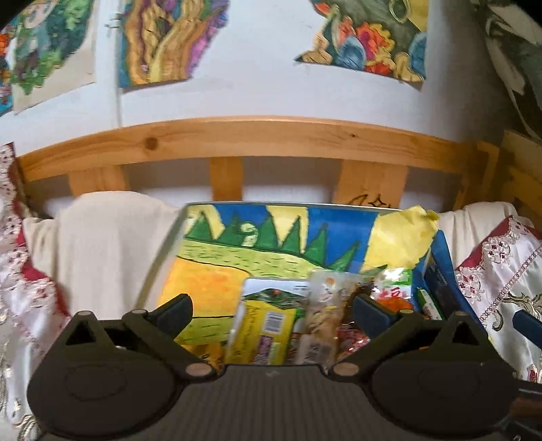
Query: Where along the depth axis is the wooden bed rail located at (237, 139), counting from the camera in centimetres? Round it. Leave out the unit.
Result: 31
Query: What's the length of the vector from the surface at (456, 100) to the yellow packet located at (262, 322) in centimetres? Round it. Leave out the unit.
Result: 51
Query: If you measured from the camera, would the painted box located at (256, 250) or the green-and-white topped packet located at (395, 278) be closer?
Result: green-and-white topped packet
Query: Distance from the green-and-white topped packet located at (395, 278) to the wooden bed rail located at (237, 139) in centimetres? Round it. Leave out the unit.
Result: 26
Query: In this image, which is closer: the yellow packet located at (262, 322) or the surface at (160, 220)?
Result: yellow packet located at (262, 322)
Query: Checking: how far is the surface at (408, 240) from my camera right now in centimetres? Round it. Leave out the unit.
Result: 30
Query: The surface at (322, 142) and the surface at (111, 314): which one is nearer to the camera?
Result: surface at (111, 314)
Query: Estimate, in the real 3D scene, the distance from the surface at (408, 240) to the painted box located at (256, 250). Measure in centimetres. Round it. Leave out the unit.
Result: 20
